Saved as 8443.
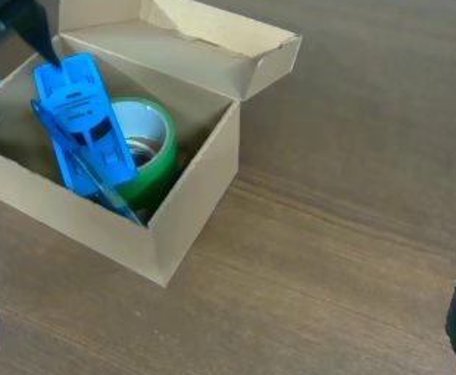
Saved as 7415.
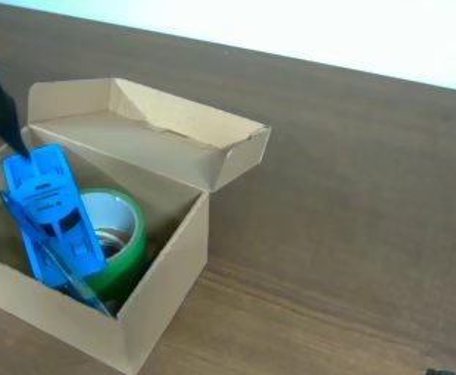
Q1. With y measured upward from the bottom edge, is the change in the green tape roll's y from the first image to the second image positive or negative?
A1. Negative.

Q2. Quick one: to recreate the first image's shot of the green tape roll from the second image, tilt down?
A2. Yes.

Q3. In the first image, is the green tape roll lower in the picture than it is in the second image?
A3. No.

